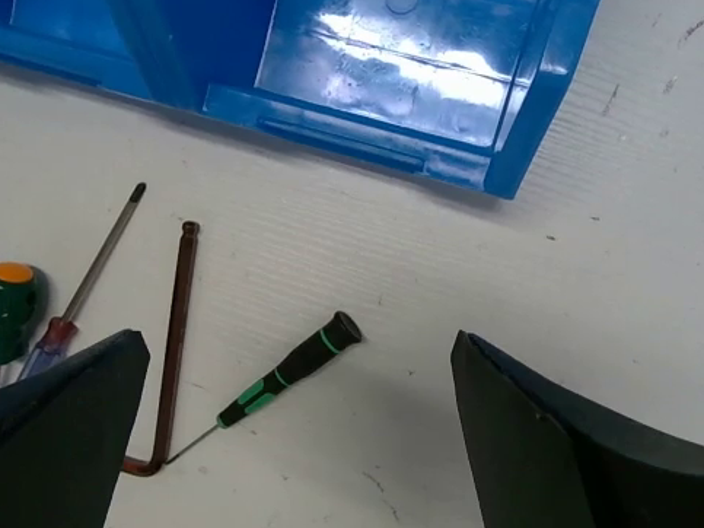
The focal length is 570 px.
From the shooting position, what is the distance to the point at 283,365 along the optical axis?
30.6cm

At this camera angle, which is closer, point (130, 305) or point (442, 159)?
point (442, 159)

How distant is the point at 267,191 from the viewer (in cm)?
30.7

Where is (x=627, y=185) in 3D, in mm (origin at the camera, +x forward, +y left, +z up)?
(276, -130, 37)

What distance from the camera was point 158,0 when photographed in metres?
0.202

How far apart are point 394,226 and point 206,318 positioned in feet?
0.389

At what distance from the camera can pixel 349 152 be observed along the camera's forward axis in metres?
0.266

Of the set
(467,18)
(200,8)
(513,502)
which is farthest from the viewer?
(467,18)

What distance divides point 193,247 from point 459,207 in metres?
0.145

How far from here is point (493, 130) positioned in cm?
28.2

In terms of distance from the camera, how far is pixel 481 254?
29.1cm

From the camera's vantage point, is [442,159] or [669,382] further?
[669,382]

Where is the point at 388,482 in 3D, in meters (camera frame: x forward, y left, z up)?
(0.314, -0.020, -0.121)

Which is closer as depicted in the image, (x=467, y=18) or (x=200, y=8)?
(x=200, y=8)

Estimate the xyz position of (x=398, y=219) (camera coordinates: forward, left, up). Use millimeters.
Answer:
(297, -24, 23)

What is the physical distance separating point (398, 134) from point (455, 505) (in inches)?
7.86

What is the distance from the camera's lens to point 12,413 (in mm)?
87

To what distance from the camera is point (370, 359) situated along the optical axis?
308 mm

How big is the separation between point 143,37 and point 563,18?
150 mm

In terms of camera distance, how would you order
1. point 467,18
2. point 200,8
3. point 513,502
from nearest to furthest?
point 513,502 < point 200,8 < point 467,18

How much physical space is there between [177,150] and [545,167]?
193 mm

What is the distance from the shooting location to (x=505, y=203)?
0.287m

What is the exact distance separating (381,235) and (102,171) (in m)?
0.164
